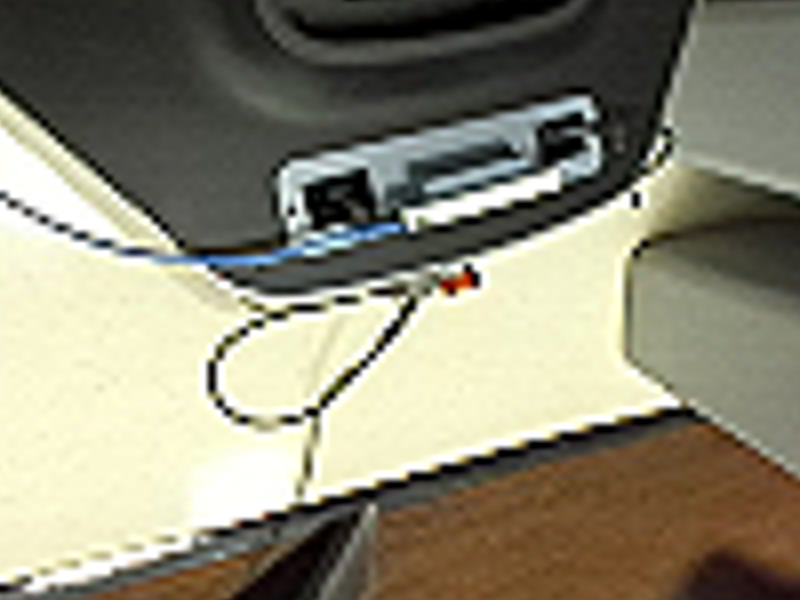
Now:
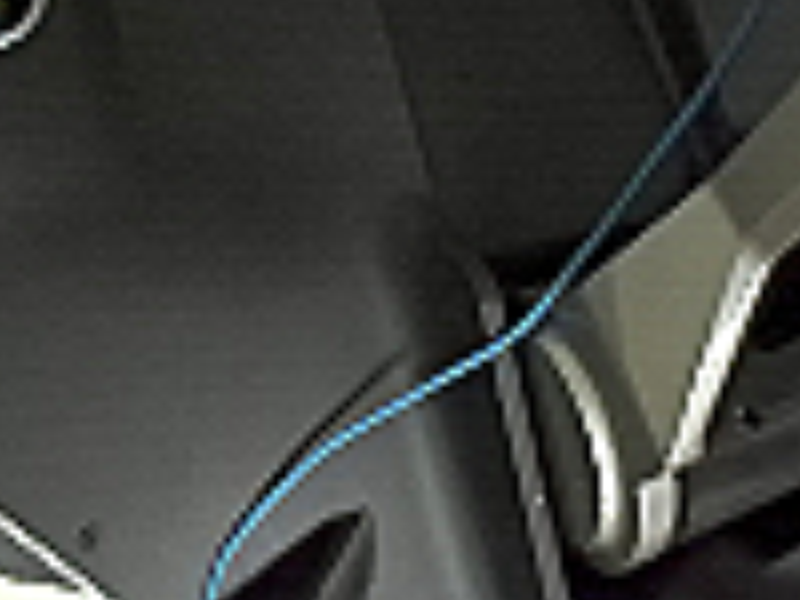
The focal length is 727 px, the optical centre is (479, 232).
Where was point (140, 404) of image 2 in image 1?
out of view
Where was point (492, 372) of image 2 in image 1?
out of view
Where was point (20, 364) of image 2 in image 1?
out of view
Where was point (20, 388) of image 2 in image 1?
out of view
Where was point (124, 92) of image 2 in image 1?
out of view
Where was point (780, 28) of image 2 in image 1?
out of view
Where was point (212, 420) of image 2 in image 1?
out of view
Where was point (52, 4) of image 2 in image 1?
out of view
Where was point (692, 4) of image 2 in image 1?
out of view
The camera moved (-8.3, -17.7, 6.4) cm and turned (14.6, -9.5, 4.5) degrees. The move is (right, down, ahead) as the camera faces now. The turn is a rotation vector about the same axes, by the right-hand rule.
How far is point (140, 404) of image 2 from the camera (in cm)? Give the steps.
Same point in image 1: out of view, so can't triangulate
Estimated depth ≈ 30.7 cm
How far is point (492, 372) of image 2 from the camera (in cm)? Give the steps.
Same point in image 1: out of view, so can't triangulate
Estimated depth ≈ 31.6 cm
